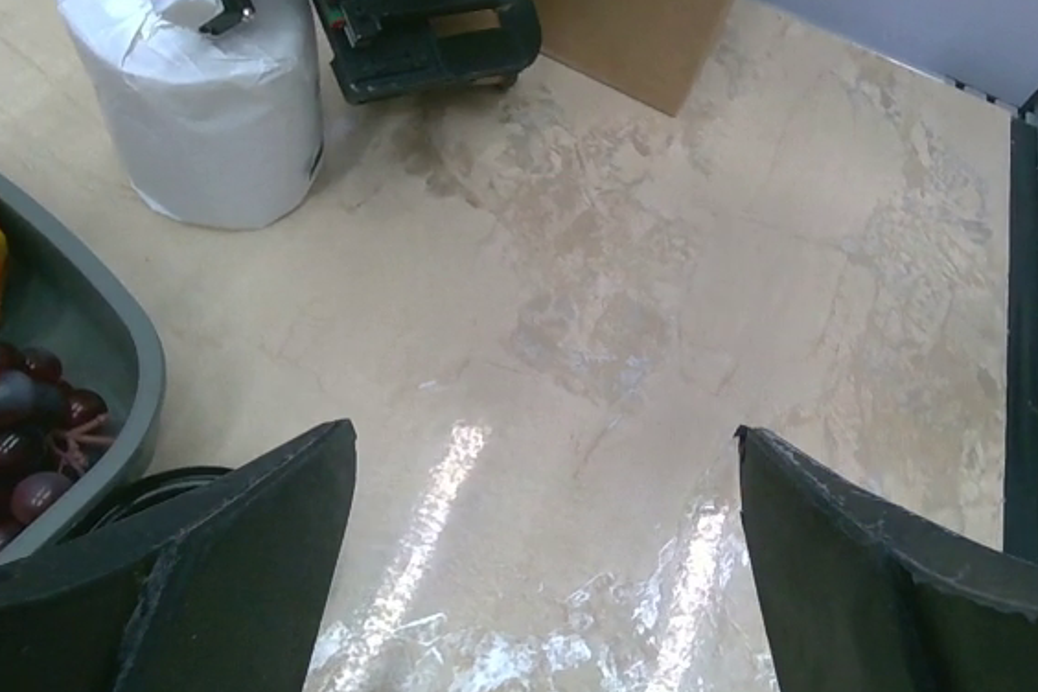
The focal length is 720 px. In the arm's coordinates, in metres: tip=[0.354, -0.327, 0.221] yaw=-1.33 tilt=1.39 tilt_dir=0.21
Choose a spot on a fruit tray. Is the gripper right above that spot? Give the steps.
Fruit tray: at (67, 304)
Going straight down, the gripper lands at: (490, 617)
Offset right in the image ~ -0.213 m
Offset up in the image ~ 0.133 m
Image right, in the arm's axes = (cos(yaw), sin(yaw)) = (cos(-1.33), sin(-1.33)) = (0.238, -0.971)
Image up, in the arm's axes = (-sin(yaw), cos(yaw)) = (0.971, 0.238)
Move = offset right * image right + offset up * image up = -0.213 * (0.238, -0.971) + 0.133 * (0.971, 0.238) = (0.078, 0.238) m
Target = tip + move = (0.354, -0.327) + (0.078, 0.238) = (0.432, -0.089) m
Distance to move = sqrt(0.078**2 + 0.238**2) = 0.250 m
Lined up (within 0.02 m)? 0.250 >= 0.02, so no
